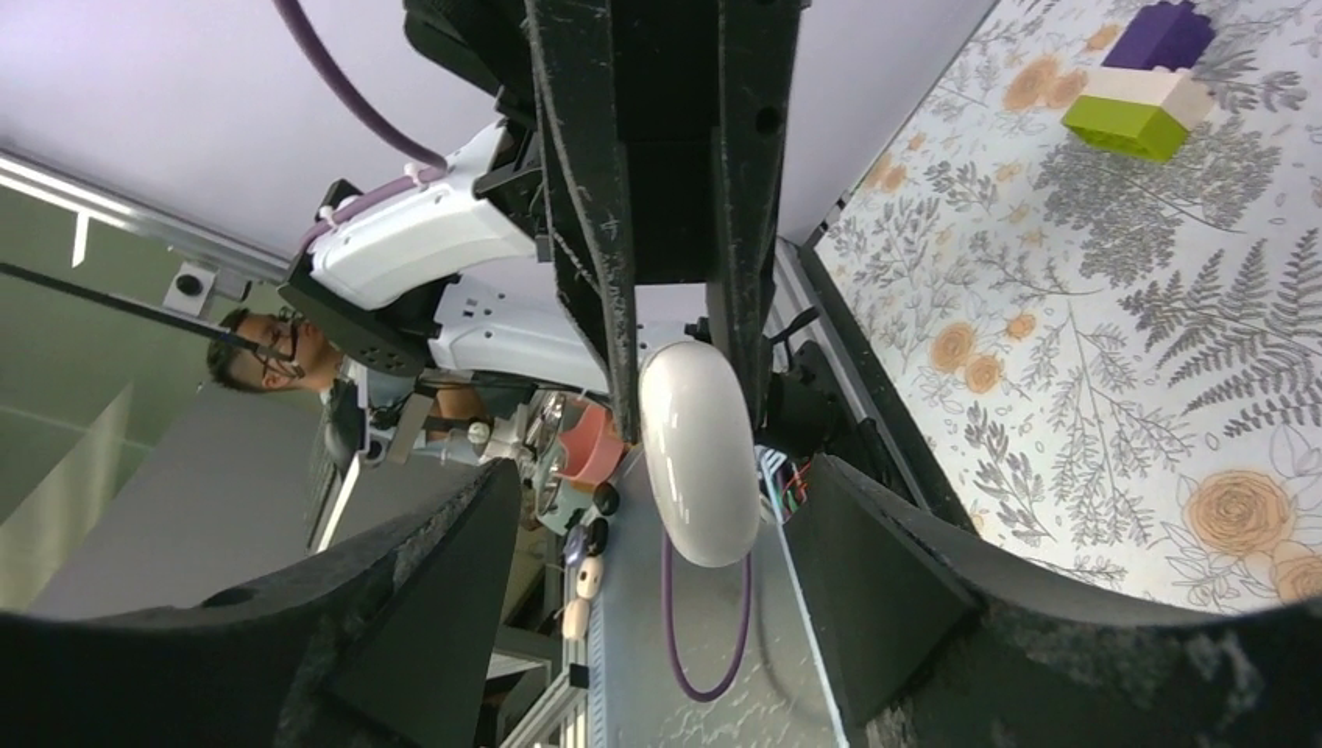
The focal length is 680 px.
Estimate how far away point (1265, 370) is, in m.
0.312
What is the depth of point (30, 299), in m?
2.493
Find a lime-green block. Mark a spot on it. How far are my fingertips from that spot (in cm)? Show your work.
Where the fingertips would meet: pixel (663, 464), depth ≈ 14.9 cm
Lime-green block: pixel (1126, 128), depth ≈ 39.0 cm
Ahead = object depth - fingertip depth = 39.0 - 14.9 = 24.1 cm
Right of the fingertips ≈ 26.9 cm
Down from the fingertips ≈ -16.6 cm
Total distance = √(ahead² + right² + down²) = √(24.1² + 26.9² + (-16.6)²) = 39.7 cm
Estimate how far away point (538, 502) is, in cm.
111.6
